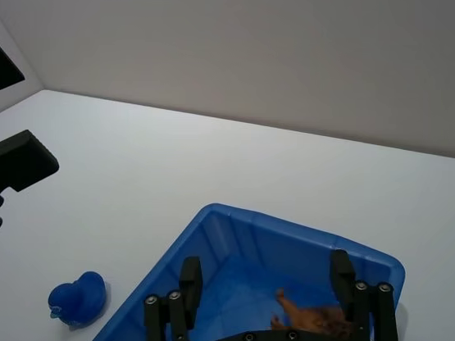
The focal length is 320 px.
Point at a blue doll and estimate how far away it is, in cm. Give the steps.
Location: (77, 299)
Opposite edges: (69, 282), (89, 324)
Span in pixels = √((89 − 69)² + (324 − 282)²) = 47 px
True span ≈ 4.7 cm
Depth = focal length × true span ÷ span in pixels = 320 × 4.7 ÷ 47 = 32.0 cm
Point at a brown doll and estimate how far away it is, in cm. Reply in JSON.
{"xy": [315, 316], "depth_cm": 25.1}
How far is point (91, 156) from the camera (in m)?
0.545
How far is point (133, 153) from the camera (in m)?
0.530
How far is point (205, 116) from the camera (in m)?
0.573
